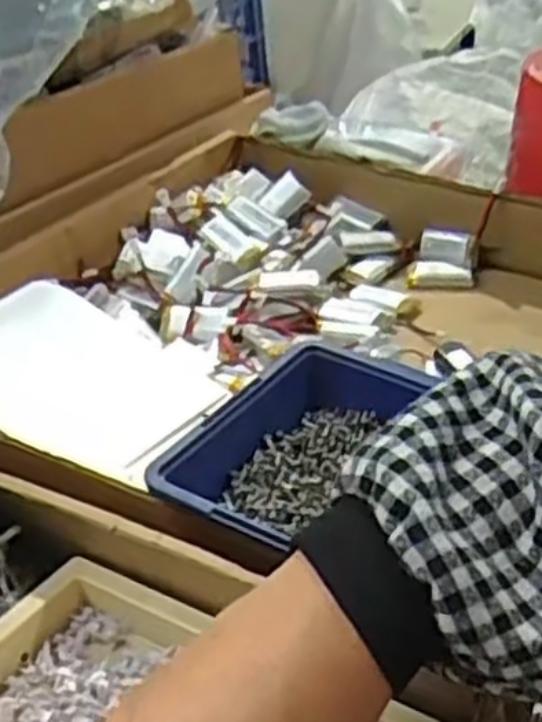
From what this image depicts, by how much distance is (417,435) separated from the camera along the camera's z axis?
0.857 feet

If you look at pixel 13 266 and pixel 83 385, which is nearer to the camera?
pixel 83 385

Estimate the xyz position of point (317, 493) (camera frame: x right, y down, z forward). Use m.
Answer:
(0.020, 0.058, 0.407)

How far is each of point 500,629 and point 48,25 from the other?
500mm

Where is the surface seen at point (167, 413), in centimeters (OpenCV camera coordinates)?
(-5.1, 2.8, 48.3)

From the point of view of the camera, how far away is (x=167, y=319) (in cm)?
57.4

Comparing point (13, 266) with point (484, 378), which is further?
point (13, 266)

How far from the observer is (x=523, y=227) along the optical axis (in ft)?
1.984

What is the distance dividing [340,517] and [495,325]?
13.12 inches

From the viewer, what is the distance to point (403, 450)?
0.839 feet

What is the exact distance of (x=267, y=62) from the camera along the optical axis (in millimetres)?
2093

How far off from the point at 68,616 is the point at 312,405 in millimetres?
145

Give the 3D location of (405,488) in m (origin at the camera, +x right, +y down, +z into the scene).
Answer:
(0.035, 0.033, 0.243)

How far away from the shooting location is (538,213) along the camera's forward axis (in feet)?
1.959

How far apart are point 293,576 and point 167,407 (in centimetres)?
24.1

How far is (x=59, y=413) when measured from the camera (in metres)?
0.485

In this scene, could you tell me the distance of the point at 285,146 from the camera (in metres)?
0.711

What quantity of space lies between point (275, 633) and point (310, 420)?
0.197 metres

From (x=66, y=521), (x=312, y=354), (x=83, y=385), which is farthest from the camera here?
(x=83, y=385)

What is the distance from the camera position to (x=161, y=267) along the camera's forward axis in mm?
602

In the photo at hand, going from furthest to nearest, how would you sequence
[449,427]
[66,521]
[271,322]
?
[271,322] > [66,521] > [449,427]

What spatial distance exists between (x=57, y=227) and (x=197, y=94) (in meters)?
0.193

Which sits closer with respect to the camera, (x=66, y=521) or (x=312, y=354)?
(x=66, y=521)
